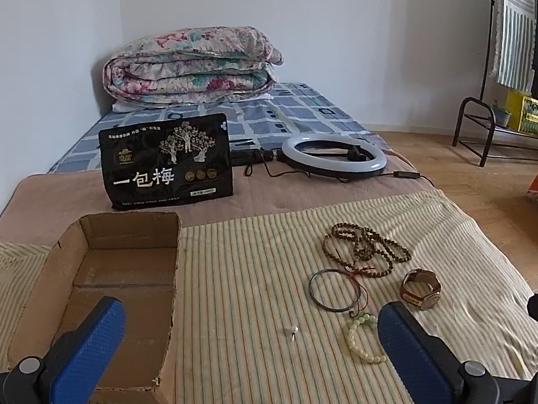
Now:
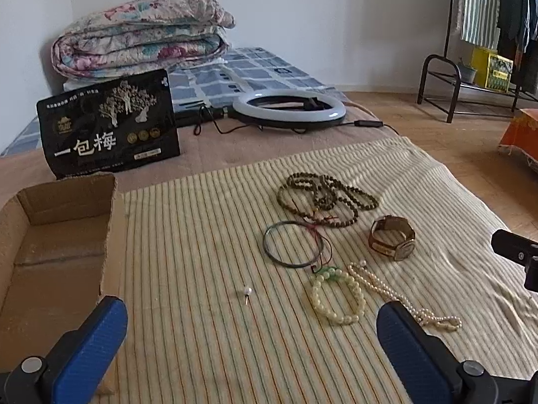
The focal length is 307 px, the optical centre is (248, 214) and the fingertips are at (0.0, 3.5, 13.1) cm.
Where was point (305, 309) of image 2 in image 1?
[341, 348]
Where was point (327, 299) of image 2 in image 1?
[360, 341]
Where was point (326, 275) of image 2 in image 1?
[362, 320]
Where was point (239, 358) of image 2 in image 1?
[284, 386]
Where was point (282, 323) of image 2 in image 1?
[321, 359]
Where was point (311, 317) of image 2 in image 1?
[346, 356]
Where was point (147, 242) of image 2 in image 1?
[205, 277]
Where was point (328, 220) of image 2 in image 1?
[366, 270]
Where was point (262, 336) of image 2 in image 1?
[304, 368]
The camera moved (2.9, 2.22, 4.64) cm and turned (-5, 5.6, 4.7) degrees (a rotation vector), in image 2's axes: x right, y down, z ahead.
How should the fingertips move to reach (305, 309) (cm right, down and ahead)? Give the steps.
Same point in image 1: (341, 348)
Lens distortion: too large to triangulate
Estimated depth ≈ 27.8 cm
Right of the camera ≈ 5.4 cm
Down from the camera ≈ 9.0 cm
Offset = (right, down, depth) - fingertips = (5.4, 9.0, 27.8) - (0.0, 3.5, 13.1) = (5.4, 5.5, 14.7) cm
Between the fingers? no
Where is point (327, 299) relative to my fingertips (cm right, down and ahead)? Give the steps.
Same point in image 1: (360, 341)
Lens distortion: too large to triangulate
Estimated depth ≈ 28.6 cm
Right of the camera ≈ 7.7 cm
Down from the camera ≈ 8.3 cm
Offset = (right, down, depth) - fingertips = (7.7, 8.3, 28.6) - (0.0, 3.5, 13.1) = (7.7, 4.8, 15.5) cm
Between the fingers? no
